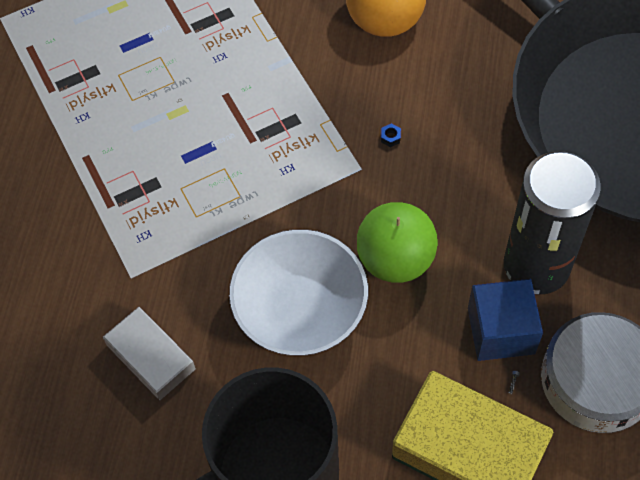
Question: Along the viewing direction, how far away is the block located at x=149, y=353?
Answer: 88.3 centimetres

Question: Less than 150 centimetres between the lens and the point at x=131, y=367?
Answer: Yes

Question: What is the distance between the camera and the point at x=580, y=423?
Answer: 85.4 centimetres

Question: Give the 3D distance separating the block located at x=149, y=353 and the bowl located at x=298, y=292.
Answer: 12.6 centimetres

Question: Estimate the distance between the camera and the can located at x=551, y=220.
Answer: 80.9 centimetres

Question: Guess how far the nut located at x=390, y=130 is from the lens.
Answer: 98.7 centimetres

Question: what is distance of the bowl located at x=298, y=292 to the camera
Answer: 92.0 centimetres

